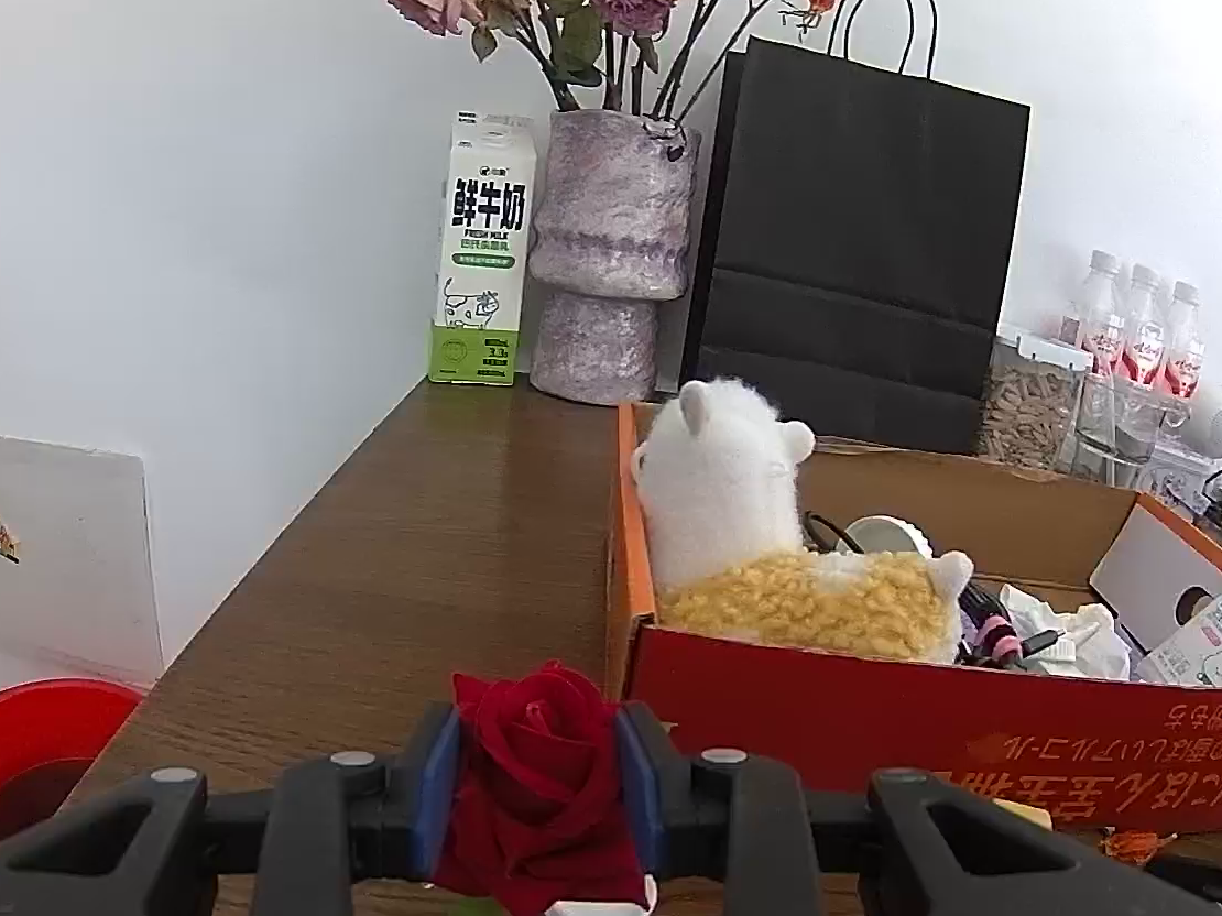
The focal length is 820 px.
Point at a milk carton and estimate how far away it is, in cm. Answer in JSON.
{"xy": [482, 258], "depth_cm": 65.7}
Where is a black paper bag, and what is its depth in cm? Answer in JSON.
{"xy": [857, 247], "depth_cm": 61.1}
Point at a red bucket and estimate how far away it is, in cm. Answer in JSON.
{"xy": [20, 764], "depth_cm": 89.2}
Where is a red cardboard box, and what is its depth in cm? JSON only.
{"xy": [967, 742], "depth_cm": 21.1}
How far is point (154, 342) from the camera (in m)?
0.81
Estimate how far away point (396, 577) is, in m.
0.37
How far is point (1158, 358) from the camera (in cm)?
66.0
